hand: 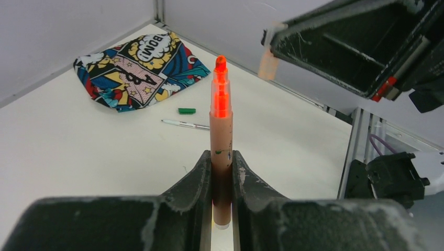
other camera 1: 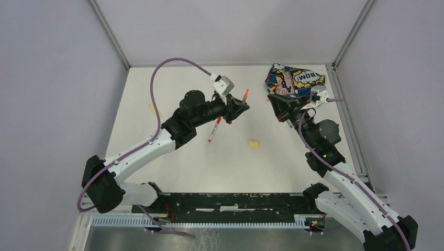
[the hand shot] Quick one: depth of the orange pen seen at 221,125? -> approx. 10.3 cm
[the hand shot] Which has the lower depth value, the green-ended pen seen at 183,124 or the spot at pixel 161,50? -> the green-ended pen seen at 183,124
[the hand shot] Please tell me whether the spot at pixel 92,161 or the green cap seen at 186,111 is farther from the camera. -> the green cap seen at 186,111
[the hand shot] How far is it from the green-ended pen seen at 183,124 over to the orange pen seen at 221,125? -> approx. 42.7 cm
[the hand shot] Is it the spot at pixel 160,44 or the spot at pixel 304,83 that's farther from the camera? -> the spot at pixel 304,83
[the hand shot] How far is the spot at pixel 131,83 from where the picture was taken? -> approx. 52.4 cm
